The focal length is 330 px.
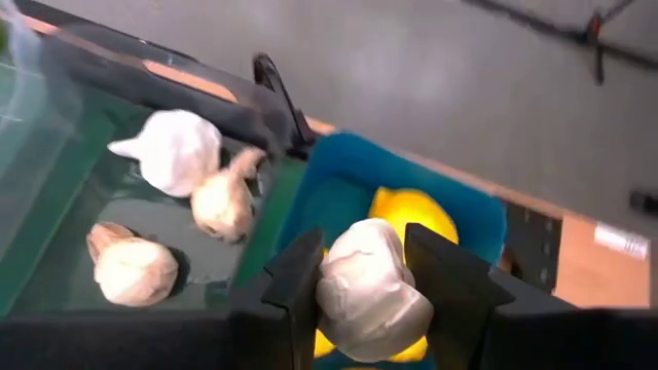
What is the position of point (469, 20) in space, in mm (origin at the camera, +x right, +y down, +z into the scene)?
(729, -845, 1678)

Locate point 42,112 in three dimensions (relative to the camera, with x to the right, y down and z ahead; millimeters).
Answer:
(-200, -52, 232)

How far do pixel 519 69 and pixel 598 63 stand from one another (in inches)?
21.43

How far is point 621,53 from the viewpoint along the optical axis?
73.78 inches

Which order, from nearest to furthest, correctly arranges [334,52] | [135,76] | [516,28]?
[135,76] < [334,52] < [516,28]

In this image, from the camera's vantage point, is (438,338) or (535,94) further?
(535,94)

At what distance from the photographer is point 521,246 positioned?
0.894ft

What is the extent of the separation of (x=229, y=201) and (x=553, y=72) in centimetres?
202.1

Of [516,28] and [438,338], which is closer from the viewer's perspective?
[438,338]

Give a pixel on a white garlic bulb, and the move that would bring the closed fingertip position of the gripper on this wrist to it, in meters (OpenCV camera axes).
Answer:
(371,269), offset (0.001, 0.002, -0.027)

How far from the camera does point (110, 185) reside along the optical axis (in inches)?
9.84

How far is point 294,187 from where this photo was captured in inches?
10.30

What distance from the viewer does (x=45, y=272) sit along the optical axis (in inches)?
8.99

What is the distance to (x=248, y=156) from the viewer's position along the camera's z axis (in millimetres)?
251

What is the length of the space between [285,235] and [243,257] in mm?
47

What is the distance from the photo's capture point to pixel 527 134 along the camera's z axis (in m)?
1.539

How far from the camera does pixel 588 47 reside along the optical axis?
1.825 metres

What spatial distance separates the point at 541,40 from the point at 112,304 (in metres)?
2.180
